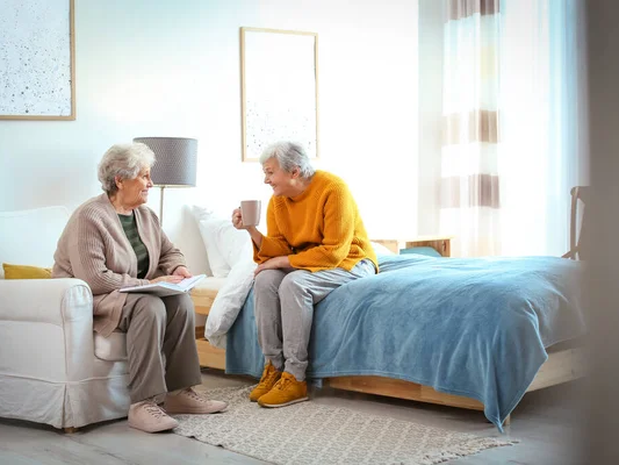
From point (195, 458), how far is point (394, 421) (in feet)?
2.41

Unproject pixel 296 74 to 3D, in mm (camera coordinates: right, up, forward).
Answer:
(-80, 983, 4944)

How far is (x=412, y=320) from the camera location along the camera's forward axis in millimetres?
2849

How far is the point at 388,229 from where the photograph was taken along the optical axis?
5502mm

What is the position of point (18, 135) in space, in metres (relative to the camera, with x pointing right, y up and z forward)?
(-1.42, 0.47, 3.88)

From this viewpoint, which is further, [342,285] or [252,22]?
[252,22]

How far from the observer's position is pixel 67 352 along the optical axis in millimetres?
2757

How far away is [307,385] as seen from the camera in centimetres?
328

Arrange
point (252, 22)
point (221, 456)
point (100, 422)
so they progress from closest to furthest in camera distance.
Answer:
1. point (221, 456)
2. point (100, 422)
3. point (252, 22)

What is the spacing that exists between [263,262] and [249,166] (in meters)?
1.45

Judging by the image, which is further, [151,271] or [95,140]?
[95,140]

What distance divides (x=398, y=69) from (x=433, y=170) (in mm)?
811

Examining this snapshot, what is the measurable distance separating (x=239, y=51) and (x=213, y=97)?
338 mm

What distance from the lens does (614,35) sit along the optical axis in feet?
0.90

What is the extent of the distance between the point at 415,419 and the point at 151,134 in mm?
2341

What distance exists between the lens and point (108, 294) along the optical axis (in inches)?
114

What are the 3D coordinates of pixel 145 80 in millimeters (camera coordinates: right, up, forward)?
(-900, 834, 4370)

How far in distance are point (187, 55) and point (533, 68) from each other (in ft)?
7.37

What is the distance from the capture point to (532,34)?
512 centimetres

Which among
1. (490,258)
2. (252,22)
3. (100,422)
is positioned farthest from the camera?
(252,22)

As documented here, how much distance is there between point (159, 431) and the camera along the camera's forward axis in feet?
9.01

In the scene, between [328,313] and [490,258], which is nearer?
[328,313]

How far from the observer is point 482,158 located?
5434 millimetres
